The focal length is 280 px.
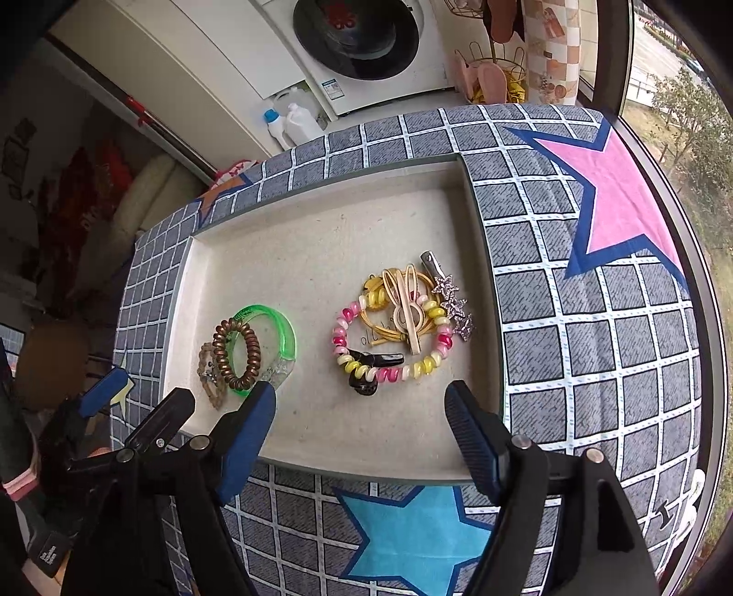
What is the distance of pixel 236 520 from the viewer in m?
0.19

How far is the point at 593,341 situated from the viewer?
0.13 metres

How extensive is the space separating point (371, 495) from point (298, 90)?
143.9 centimetres

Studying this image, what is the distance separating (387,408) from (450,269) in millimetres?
101

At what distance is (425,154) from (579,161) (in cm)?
14.6

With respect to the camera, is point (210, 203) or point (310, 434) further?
point (210, 203)

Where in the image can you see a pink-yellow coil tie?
[344, 330]

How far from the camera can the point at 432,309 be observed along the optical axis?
0.17 m

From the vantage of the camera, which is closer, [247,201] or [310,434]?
[310,434]

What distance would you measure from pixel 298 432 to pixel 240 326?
0.10 m

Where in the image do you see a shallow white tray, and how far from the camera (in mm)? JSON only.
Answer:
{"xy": [472, 193], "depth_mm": 160}

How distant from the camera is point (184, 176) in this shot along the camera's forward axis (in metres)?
1.03

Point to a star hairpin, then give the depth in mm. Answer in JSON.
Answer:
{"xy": [454, 303], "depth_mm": 169}

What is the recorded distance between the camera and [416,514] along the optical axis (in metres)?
0.15

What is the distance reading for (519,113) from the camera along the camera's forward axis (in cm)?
19.4

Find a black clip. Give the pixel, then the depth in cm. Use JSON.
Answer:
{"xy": [389, 359], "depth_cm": 16.8}

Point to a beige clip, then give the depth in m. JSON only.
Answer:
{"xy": [408, 312], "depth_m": 0.170}

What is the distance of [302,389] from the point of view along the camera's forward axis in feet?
0.66

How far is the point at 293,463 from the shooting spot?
0.16 m

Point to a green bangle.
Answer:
(287, 328)

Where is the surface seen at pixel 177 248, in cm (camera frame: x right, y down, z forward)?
(-26.7, -9.5, 34.4)

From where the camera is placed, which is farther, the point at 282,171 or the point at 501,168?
the point at 282,171

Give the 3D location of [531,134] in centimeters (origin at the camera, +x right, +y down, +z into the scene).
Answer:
(16.1, -16.6, 18.6)
